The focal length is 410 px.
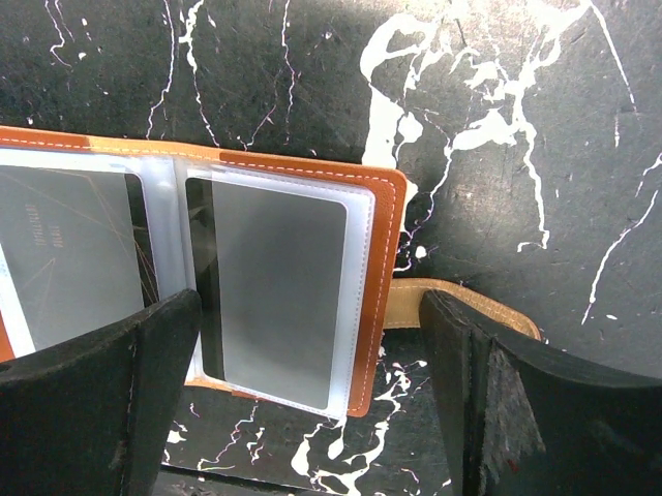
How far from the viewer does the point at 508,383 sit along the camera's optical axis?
0.080 meters

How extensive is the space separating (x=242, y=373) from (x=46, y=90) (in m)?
0.117

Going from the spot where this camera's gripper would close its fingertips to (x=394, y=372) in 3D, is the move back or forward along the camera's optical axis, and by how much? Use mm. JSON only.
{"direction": "forward", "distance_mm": 21}

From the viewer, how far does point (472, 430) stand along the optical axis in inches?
3.91

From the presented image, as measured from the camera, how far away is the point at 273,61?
0.118 meters

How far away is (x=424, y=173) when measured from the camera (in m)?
0.132

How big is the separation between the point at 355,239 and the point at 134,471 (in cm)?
8.3

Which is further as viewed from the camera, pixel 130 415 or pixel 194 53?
pixel 194 53

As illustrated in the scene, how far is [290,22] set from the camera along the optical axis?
0.114 m

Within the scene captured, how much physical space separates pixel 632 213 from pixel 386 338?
96 mm

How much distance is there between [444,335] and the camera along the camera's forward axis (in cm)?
12.0

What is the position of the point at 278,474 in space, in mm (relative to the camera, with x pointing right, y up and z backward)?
(-27, -113, -205)

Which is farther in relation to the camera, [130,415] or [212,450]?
[212,450]

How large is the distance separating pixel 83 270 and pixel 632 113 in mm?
183

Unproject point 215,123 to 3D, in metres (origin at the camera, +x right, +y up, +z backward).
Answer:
(-0.036, 0.040, -0.127)

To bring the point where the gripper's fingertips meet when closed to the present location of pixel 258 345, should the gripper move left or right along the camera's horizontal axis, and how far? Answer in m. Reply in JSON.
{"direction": "left", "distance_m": 0.019}

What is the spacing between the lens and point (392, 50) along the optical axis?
0.116 m

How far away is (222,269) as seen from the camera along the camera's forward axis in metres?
0.139

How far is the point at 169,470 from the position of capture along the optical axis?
8.28 inches

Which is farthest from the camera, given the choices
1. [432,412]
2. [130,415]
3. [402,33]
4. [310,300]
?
[432,412]

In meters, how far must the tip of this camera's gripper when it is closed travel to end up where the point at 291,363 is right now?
0.026

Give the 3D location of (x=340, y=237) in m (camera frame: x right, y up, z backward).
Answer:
(0.003, 0.005, -0.125)

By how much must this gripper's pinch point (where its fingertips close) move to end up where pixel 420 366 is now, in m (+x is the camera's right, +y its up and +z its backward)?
(0.045, -0.031, -0.019)

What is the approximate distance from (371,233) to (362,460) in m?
0.129

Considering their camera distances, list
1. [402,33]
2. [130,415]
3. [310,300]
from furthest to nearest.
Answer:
[310,300] → [402,33] → [130,415]

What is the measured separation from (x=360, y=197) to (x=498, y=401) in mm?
63

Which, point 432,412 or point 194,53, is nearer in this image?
point 194,53
